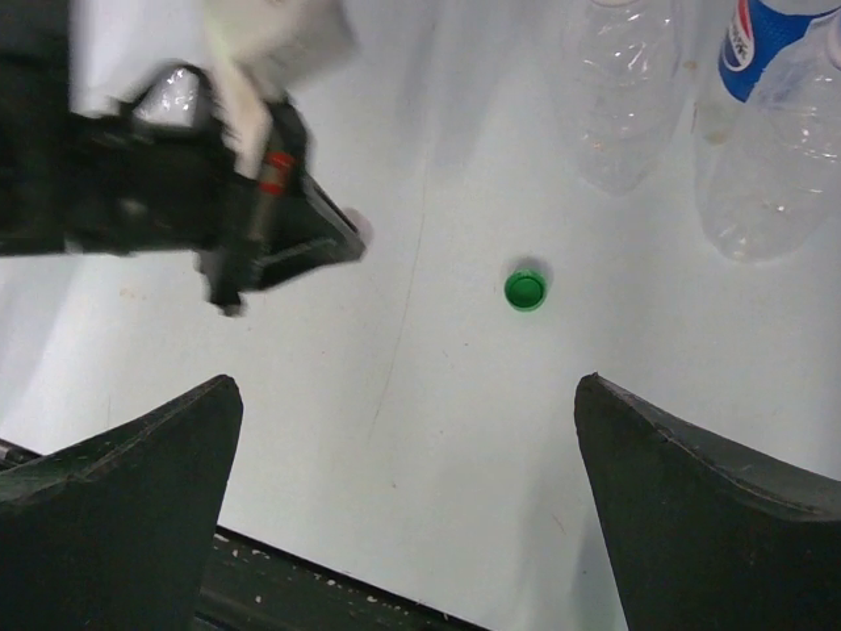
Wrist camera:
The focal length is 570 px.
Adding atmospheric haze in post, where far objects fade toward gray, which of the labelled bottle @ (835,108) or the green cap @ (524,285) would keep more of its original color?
The labelled bottle.
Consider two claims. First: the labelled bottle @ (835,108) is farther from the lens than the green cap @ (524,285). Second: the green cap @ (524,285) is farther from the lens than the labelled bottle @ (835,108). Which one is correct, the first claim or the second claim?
The second claim.
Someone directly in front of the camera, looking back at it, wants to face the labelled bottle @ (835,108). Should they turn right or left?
Left.
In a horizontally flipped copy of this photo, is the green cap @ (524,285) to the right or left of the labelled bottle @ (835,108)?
Right.
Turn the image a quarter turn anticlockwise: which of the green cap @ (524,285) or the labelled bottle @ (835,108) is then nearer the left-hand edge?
The labelled bottle.
